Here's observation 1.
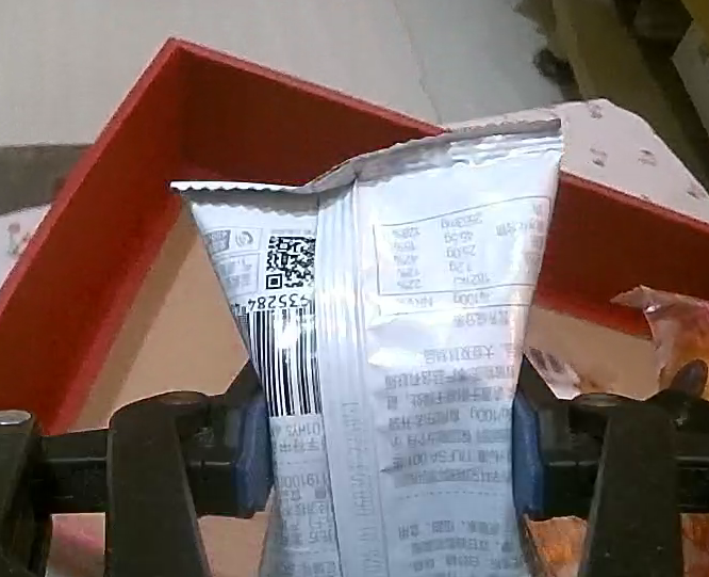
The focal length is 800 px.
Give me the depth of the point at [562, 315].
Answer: 34.4cm
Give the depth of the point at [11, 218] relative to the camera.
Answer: 31.4cm
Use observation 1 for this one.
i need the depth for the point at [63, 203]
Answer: 24.1cm
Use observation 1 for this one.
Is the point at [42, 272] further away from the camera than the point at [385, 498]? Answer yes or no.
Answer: yes
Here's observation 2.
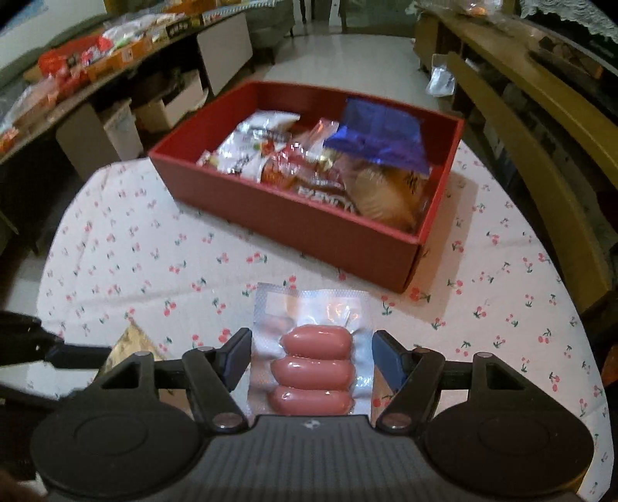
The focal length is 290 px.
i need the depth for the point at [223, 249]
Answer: 26.3cm
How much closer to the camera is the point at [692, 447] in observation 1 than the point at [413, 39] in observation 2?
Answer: 152.4cm
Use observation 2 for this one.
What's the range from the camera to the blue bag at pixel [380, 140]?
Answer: 19.2cm
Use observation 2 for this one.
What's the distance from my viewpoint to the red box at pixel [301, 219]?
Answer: 21.0cm
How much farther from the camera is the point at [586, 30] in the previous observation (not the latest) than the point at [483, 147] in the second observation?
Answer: 18.0cm
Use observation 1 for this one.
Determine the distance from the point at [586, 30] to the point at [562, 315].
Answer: 50.4cm
